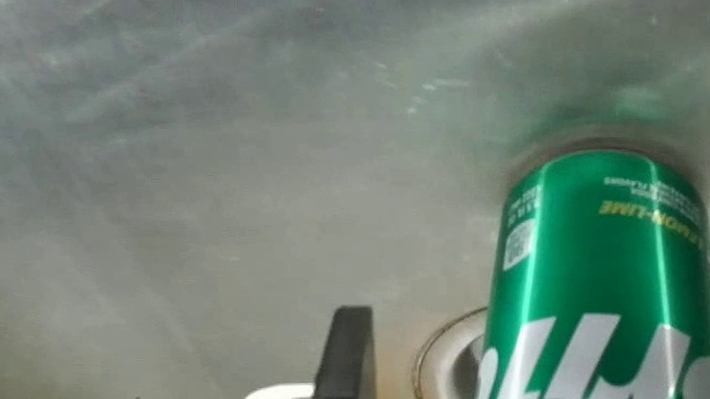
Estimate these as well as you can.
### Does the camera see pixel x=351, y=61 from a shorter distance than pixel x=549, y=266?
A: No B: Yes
A

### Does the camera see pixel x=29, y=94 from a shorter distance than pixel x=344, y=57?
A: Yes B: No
B

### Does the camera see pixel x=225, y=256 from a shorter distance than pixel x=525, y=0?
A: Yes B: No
B

